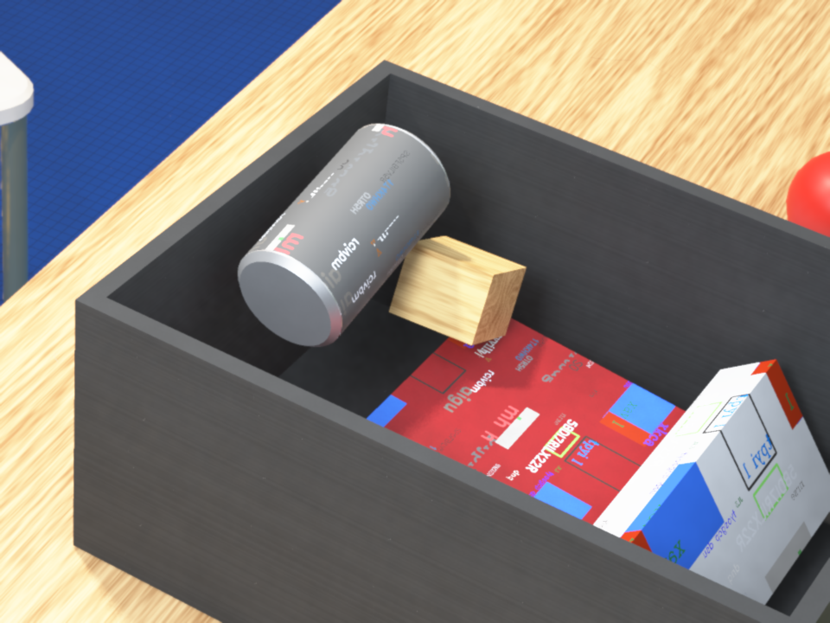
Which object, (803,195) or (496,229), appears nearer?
(496,229)

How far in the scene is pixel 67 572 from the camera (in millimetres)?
1217

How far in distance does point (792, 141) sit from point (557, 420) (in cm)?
47.3

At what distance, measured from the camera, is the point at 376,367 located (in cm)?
137.7

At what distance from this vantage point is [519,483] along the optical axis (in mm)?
1207

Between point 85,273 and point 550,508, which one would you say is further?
point 85,273

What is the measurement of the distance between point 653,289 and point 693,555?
0.648 feet

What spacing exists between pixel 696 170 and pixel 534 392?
38.5cm

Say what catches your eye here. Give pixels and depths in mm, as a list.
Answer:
- can [344, 235]: 1187 mm

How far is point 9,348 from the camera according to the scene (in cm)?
136.3

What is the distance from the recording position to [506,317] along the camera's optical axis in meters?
1.289

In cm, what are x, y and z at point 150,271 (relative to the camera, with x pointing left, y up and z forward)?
(13.7, 2.1, 116.4)

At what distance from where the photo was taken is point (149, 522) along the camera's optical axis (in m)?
1.187

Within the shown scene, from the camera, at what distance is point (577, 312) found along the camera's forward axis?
53.05 inches

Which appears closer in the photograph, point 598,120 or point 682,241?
point 682,241

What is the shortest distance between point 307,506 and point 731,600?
22.7 centimetres

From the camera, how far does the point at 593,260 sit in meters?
1.321

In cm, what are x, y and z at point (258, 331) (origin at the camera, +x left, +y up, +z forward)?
(9.1, -1.2, 131.0)
